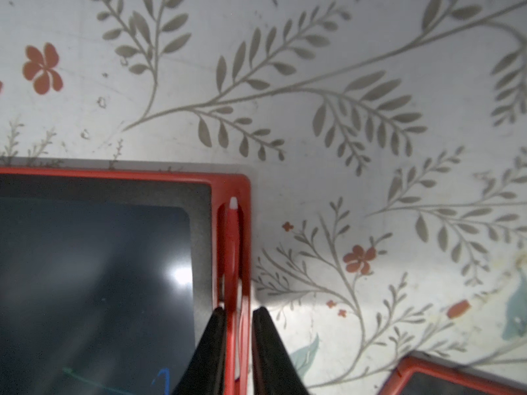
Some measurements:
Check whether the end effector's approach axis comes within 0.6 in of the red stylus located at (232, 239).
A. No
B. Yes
A

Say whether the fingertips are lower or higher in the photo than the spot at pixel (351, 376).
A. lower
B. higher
B

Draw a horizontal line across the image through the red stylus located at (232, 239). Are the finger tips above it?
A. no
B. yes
A

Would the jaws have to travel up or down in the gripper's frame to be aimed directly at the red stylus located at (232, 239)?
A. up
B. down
A

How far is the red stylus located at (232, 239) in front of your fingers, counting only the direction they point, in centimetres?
0.9 cm

